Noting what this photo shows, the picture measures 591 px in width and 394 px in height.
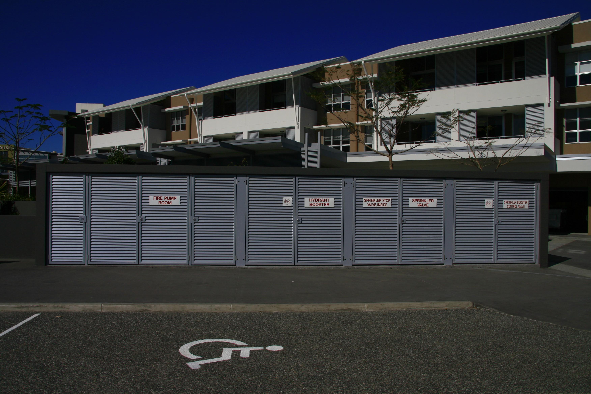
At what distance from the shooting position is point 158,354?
4.57m

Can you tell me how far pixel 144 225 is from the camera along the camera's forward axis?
9.79 meters

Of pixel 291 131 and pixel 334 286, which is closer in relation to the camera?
pixel 334 286

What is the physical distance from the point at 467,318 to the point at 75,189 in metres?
9.03

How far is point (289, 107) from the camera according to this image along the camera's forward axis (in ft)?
93.6

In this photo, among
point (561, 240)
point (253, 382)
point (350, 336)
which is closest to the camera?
point (253, 382)

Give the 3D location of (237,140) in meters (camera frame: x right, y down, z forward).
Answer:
(-3.41, -3.32, 23.41)

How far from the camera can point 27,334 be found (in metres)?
5.22

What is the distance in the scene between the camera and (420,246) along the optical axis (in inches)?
406

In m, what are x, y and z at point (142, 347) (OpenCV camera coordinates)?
(-1.83, 1.80, 4.77)

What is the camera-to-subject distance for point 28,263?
10.1 m

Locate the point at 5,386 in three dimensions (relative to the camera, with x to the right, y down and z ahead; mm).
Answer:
(-2718, 1778, 3752)

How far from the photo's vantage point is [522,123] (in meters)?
24.3

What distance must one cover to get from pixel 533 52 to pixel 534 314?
2200cm

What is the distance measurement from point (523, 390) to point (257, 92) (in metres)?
28.6

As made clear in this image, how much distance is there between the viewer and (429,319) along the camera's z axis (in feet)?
20.1

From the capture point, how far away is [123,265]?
9758 mm

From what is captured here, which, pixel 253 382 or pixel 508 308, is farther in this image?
pixel 508 308

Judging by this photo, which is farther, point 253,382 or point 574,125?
point 574,125

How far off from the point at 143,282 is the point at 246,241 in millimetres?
2646

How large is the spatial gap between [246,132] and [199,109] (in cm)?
806

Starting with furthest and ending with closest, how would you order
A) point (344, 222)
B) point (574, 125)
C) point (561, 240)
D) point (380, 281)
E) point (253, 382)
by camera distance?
1. point (574, 125)
2. point (561, 240)
3. point (344, 222)
4. point (380, 281)
5. point (253, 382)

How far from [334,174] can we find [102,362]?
6.89 m
